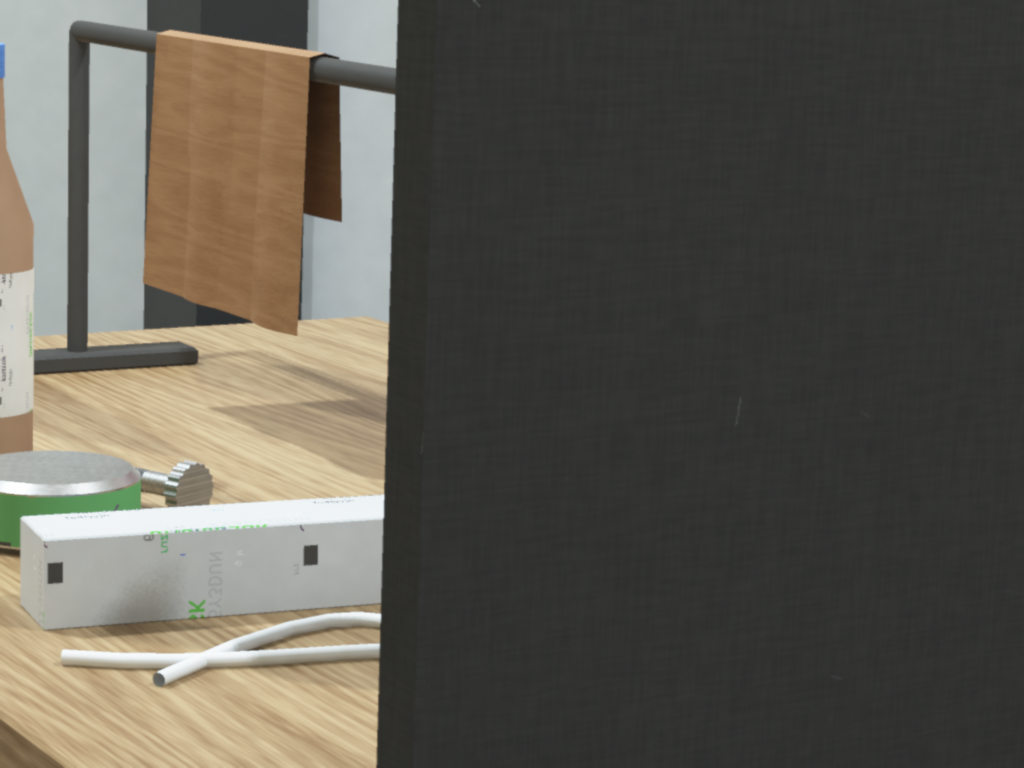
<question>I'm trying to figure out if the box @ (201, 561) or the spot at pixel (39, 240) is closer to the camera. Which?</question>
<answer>The box @ (201, 561)</answer>
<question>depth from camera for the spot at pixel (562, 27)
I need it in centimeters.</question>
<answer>68.9 centimetres</answer>
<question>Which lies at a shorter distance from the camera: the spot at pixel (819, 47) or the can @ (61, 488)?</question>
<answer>The spot at pixel (819, 47)</answer>
